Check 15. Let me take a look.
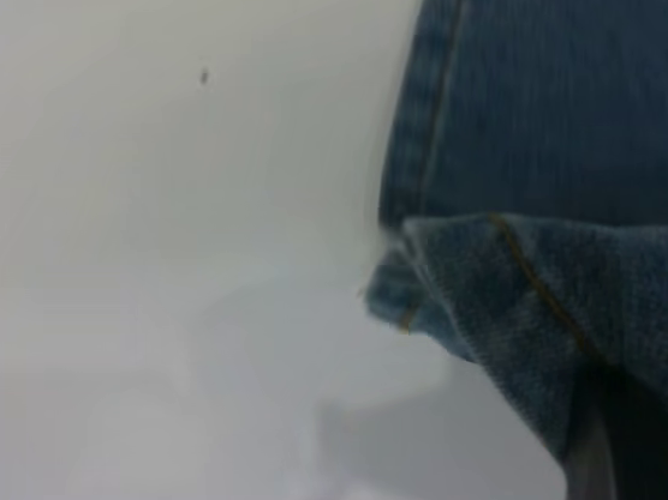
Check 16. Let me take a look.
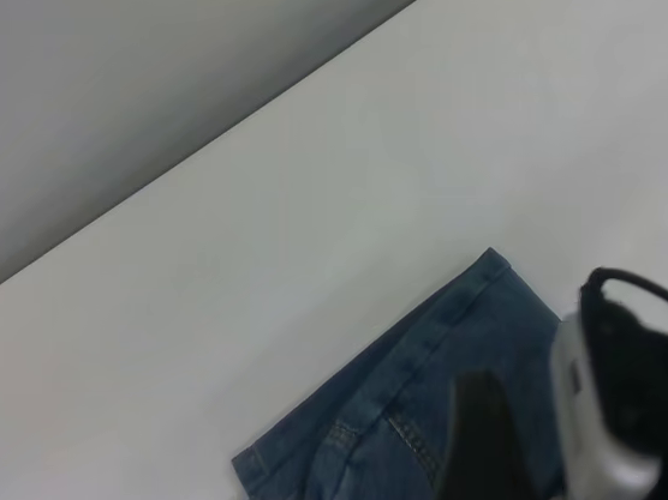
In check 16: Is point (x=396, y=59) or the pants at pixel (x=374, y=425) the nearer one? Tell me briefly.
The pants at pixel (x=374, y=425), by the look of it.
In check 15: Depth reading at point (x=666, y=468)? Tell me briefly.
93 mm, roughly.
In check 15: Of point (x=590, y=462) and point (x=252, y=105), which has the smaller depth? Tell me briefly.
Point (x=590, y=462), I think.
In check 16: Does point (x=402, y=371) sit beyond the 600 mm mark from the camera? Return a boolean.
False
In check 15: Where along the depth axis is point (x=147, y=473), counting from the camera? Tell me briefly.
Depth: 293 mm.
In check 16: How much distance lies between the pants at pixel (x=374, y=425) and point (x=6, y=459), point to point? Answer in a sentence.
I get 183 mm.
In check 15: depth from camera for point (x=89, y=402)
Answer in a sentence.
I'd estimate 307 mm.
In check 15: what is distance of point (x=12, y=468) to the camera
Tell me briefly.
Roughly 315 mm.
